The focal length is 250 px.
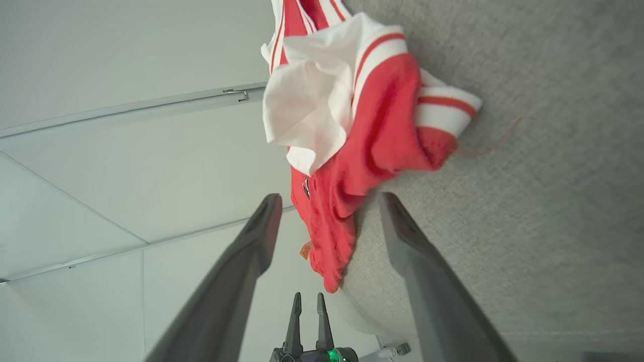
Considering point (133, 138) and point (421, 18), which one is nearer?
point (421, 18)

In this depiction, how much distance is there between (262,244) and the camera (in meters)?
0.08

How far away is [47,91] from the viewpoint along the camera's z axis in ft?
1.72

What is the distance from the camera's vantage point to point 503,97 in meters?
0.08

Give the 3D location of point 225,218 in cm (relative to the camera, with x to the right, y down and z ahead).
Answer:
(-46.4, 18.8, 119.4)

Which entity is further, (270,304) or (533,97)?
(270,304)

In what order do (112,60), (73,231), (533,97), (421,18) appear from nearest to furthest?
(533,97), (421,18), (112,60), (73,231)

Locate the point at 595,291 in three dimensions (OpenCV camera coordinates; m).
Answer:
(0.096, 0.039, 0.082)

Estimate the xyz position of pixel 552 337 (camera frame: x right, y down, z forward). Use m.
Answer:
(0.107, 0.073, 0.109)

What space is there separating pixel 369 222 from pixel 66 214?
3.523ft

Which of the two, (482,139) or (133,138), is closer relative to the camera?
(482,139)

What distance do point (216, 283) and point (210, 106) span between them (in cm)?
74.0

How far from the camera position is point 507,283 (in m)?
0.11

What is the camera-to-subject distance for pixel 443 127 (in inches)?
3.25

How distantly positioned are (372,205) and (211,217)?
111.0cm

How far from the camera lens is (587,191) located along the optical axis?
0.07 meters

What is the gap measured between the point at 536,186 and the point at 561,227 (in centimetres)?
1.6

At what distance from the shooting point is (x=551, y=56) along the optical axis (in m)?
0.06

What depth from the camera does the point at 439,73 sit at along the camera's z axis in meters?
0.10

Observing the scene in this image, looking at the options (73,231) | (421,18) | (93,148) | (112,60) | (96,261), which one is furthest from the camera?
(96,261)

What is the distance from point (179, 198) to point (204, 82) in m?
0.49

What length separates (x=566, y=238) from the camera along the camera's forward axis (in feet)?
0.27

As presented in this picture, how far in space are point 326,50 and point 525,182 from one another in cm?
9.6
